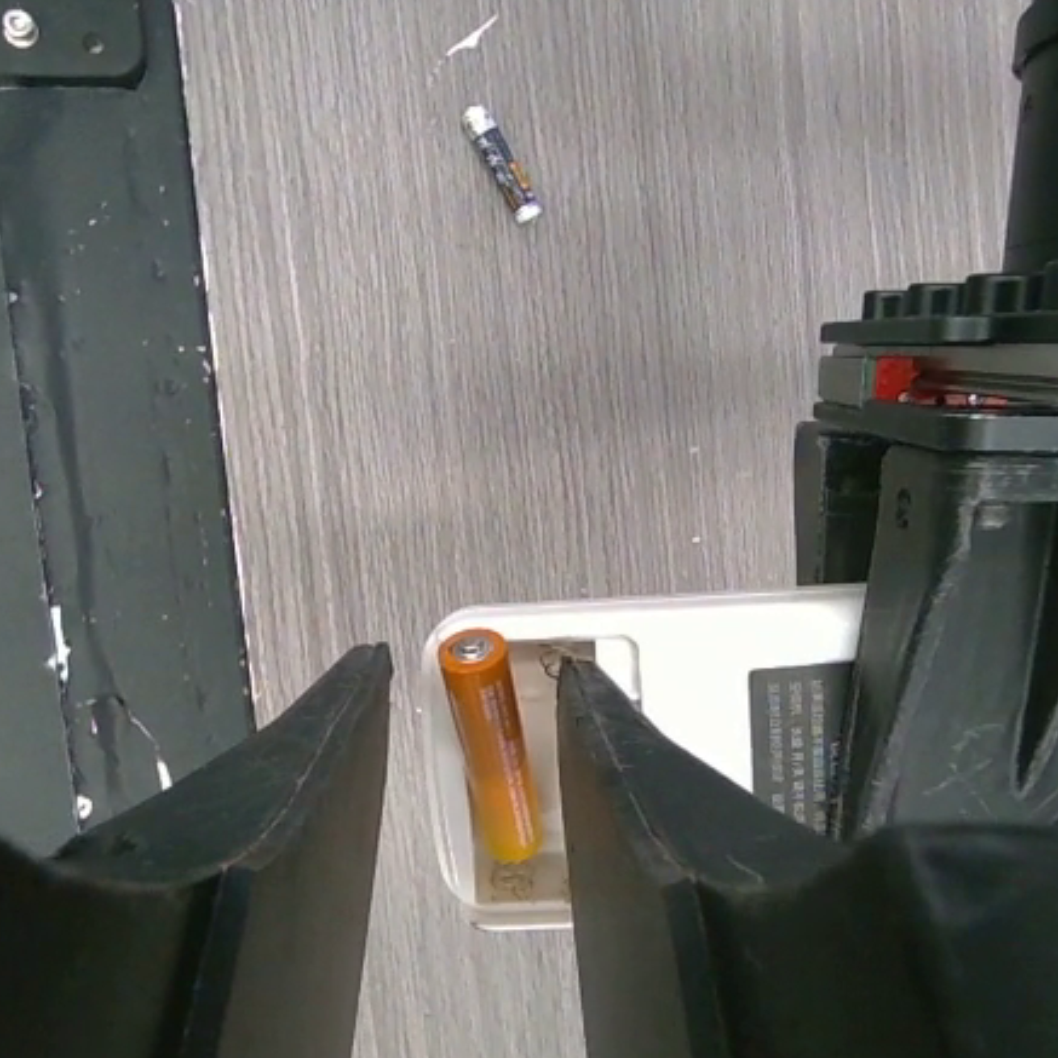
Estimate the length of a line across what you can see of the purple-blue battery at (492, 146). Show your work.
Actual size ≈ 4.3 cm
Opposite edges: (470, 107), (534, 219)
Size in pixels = sqrt((534 - 470)^2 + (219 - 107)^2) = 129 px
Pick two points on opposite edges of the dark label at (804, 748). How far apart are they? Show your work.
Actual size ≈ 1.3 cm
Opposite edges: (754, 748), (838, 748)
Size in pixels = 838 - 754 = 84 px
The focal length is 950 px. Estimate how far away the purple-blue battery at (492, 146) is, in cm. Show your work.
Depth = focal length * actual size / size in pixels = 950 * 4.3 / 129 = 31.7 cm
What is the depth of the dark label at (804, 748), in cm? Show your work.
Depth = focal length * actual size / size in pixels = 950 * 1.3 / 84 = 14.7 cm
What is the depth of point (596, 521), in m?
0.356
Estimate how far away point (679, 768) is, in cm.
9.6
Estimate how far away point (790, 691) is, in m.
0.144
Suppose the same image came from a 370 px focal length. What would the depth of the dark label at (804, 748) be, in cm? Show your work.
Depth = focal length * actual size / size in pixels = 370 * 1.3 / 84 = 5.7 cm
